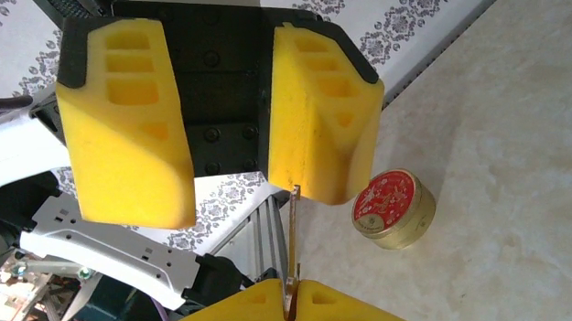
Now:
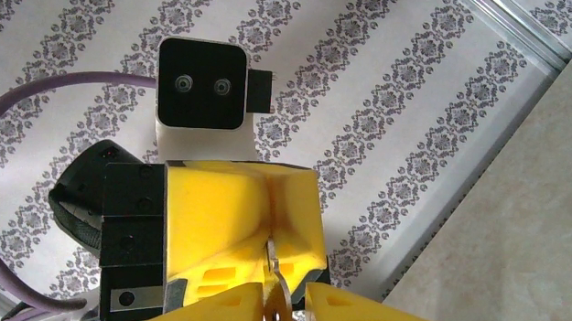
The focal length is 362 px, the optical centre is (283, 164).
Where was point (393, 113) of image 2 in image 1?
out of view
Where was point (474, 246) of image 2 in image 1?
[435, 106]
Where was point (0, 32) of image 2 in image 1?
out of view
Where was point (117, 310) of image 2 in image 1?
moved
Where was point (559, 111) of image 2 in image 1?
out of view
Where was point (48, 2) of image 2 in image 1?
out of view
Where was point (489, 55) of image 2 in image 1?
out of view
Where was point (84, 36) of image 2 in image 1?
out of view
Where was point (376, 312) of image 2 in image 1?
on the gripper
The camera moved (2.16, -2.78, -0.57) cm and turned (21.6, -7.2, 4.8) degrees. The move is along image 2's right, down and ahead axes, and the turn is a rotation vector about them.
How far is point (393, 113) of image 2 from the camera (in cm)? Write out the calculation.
In image 1: out of view, so can't triangulate
Depth by eye ≈ 68.2 cm
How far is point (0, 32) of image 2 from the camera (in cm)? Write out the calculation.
In image 1: out of view, so can't triangulate
Depth by eye ≈ 64.3 cm
